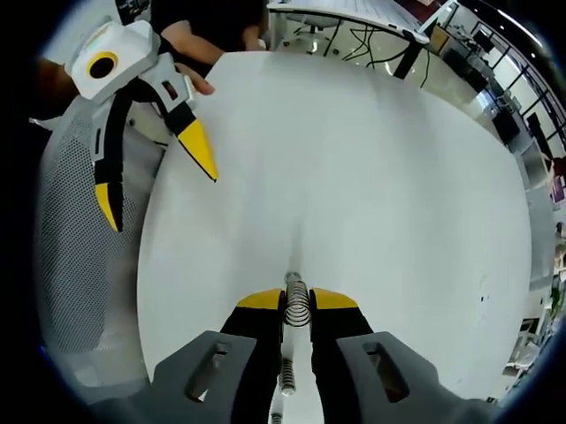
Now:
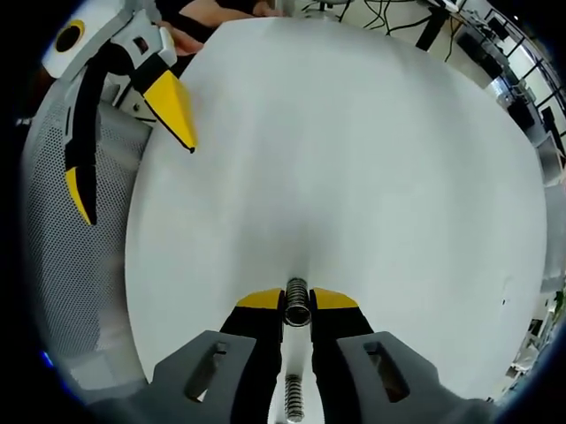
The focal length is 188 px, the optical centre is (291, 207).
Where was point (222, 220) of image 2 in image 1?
[230, 231]
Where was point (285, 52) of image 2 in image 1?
[279, 89]
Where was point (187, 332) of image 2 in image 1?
[195, 327]
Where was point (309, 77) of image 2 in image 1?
[299, 113]
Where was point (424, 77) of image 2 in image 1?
[401, 105]
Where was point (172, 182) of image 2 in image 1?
[186, 199]
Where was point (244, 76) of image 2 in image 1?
[245, 111]
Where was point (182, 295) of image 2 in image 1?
[193, 293]
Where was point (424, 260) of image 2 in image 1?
[394, 262]
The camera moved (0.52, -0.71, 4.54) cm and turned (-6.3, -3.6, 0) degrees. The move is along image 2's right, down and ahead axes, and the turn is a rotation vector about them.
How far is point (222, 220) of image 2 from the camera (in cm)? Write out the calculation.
Match in image 1: (230, 231)
Lens distortion: small
With the camera's turn undone = (230, 231) rotated by (6.3, 3.6, 0) degrees = (243, 210)
Shift in x = 243 - 222 = 21 px
Pixels from centre = 243 - 291 = -48 px
Depth = (focal length · move right - pixels from centre · move ahead) / shift = (188 · 0.52 - (-48) · 4.54) / 21 = (97.76 - (-217.92)) / 21 = 315.68 / 21 = 15.0 cm
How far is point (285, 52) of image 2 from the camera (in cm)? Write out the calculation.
Match in image 1: (279, 89)
Lens distortion: too large to triangulate
Depth ≈ 18.7 cm
